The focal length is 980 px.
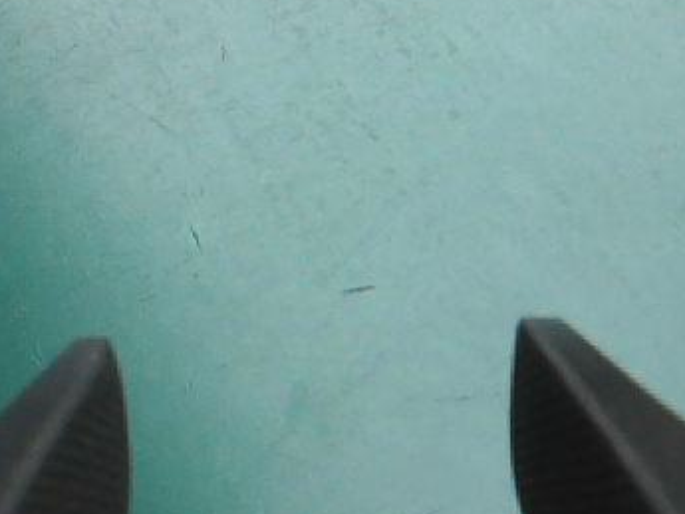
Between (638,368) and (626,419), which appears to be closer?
(626,419)

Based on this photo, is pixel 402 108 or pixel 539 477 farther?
pixel 402 108

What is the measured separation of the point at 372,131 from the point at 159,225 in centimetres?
7.0

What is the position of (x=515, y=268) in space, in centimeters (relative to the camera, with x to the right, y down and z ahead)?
(4.7, 0.3, 27.4)

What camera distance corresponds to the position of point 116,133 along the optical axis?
30.3 cm

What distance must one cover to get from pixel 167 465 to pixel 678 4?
208mm

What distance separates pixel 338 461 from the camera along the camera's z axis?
25.4 cm

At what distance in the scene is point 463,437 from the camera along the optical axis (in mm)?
255

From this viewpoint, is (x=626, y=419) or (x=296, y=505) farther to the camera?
(x=296, y=505)

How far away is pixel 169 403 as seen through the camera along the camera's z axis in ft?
0.864

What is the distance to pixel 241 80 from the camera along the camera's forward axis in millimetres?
309

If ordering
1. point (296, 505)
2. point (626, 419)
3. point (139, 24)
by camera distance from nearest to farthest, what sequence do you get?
point (626, 419)
point (296, 505)
point (139, 24)

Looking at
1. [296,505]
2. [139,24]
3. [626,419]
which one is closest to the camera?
[626,419]

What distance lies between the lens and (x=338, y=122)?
0.983ft

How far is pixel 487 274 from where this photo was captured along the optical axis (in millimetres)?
274

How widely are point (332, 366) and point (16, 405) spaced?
0.167 m

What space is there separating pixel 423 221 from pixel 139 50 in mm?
113

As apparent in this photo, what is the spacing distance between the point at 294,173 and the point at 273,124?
20 mm

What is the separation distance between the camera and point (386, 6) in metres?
0.319

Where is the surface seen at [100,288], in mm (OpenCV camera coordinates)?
(-69, 9, 279)

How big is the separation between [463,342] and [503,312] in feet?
0.045

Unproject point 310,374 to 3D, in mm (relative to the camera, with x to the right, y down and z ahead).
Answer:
(-8, 31, 265)

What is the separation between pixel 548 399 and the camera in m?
0.104
